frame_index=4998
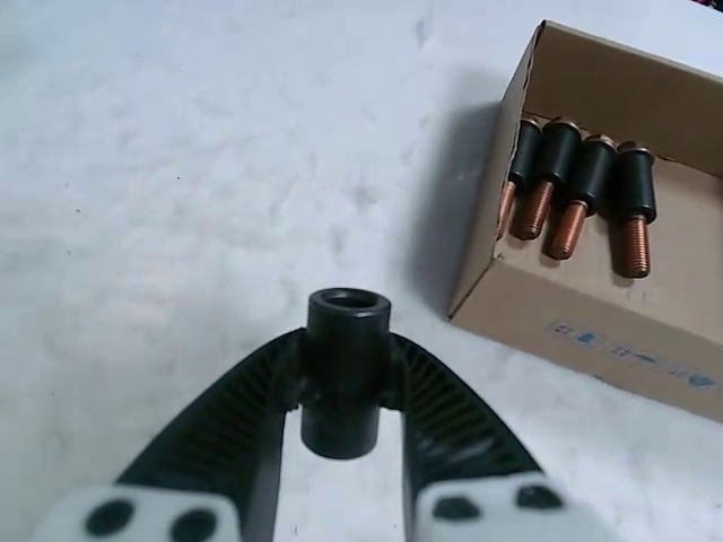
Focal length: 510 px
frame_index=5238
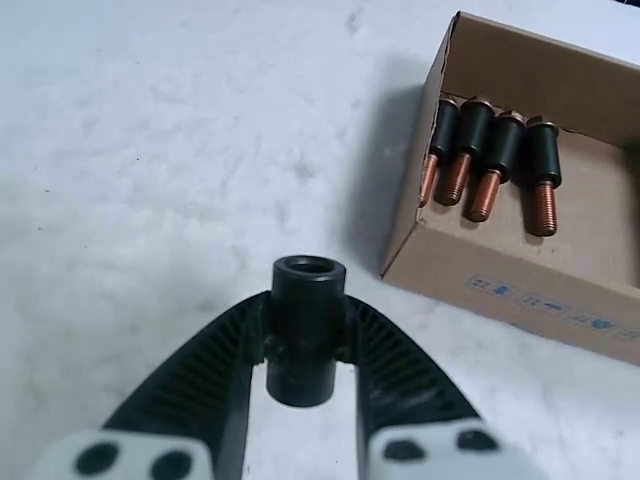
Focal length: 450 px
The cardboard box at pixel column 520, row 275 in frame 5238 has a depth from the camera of 17.7 cm.
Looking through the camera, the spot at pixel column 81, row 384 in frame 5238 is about 17.3 cm away.
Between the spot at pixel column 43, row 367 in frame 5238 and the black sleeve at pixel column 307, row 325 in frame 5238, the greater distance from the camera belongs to the spot at pixel column 43, row 367 in frame 5238.
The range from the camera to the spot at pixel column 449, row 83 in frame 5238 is 27.2 cm.
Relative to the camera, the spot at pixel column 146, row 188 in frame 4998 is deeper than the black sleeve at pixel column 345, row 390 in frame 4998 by 10.4 cm.
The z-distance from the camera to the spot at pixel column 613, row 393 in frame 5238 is 20.1 cm.
